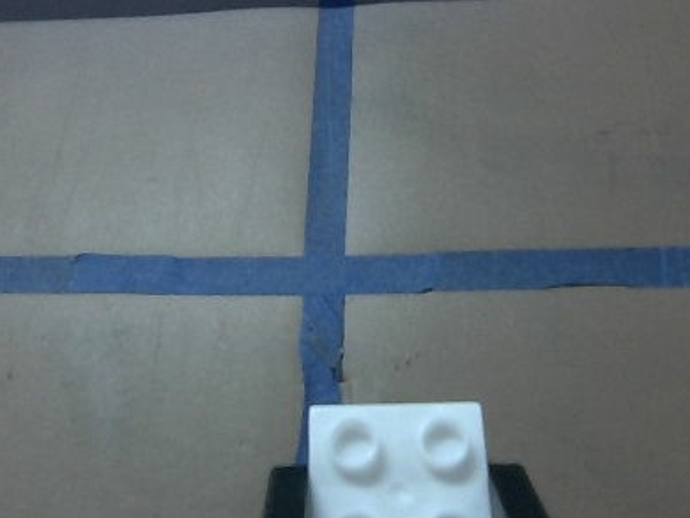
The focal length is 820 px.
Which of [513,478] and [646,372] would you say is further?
[646,372]

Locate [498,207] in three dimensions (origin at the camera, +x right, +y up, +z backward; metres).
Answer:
(0.037, 0.012, -0.197)

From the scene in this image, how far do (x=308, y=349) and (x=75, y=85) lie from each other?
10.4 cm

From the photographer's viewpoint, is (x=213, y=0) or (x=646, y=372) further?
(x=213, y=0)

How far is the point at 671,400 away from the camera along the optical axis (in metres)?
0.17

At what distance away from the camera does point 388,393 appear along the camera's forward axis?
181 millimetres

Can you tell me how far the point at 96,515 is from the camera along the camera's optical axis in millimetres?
177

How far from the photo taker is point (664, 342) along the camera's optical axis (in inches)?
7.05

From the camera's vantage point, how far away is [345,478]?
0.15 meters

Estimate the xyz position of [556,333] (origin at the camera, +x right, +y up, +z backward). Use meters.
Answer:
(0.046, -0.016, -0.182)

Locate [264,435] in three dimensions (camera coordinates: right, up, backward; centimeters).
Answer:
(-1.7, -3.8, -18.0)

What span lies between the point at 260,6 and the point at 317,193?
0.07 meters

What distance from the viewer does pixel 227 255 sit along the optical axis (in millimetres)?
200

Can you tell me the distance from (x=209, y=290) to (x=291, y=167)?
0.04m

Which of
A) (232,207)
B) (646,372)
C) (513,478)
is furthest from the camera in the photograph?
(232,207)

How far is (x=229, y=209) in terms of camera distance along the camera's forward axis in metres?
0.20

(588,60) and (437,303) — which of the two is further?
(588,60)

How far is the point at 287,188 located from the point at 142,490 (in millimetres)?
78

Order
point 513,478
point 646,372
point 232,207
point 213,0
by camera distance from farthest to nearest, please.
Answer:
1. point 213,0
2. point 232,207
3. point 646,372
4. point 513,478

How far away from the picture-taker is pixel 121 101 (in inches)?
8.80

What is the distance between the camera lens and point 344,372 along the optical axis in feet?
0.60

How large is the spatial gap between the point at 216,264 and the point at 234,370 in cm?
2.7
